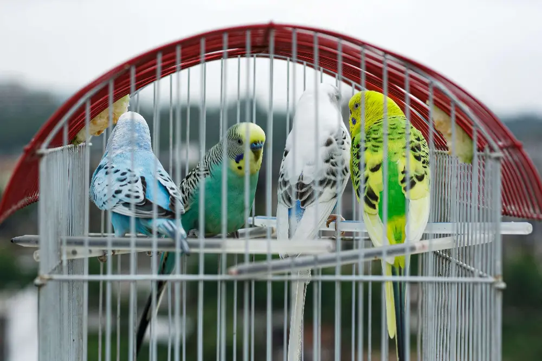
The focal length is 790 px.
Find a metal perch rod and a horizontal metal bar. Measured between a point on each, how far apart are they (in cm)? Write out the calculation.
Metal perch rod: at (167, 244), depth ~ 50.3 cm
Horizontal metal bar: at (265, 277), depth ~ 48.6 cm
Offset across the image ~ 6.5 cm
Depth offset = 50.3 - 48.6 = 1.7 cm
Total distance = sqrt(offset across the image**2 + depth offset**2) = sqrt(6.5**2 + 1.7**2) = 6.7 cm
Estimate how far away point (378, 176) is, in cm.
56.1
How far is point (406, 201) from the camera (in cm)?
55.1
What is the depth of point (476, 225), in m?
0.527
